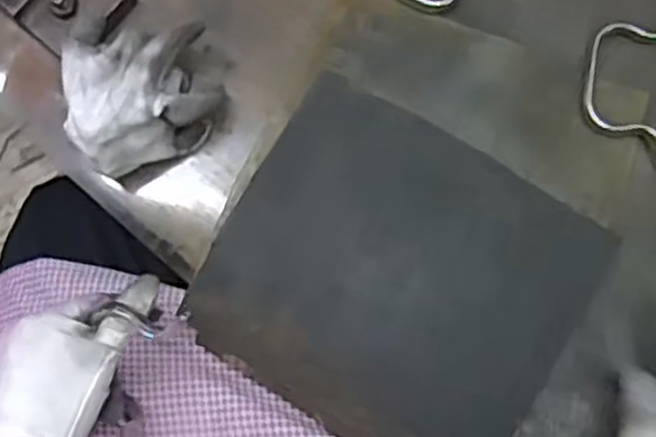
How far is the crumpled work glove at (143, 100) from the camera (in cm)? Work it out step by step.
Endpoints: (63, 94), (225, 94)
Actual size ≈ 9.5 cm
Size in the image = 225 - 63 = 162 px
Focal length ≈ 800 px
Depth = focal length * actual size / size in the image = 800 * 9.5 / 162 = 46.9 cm
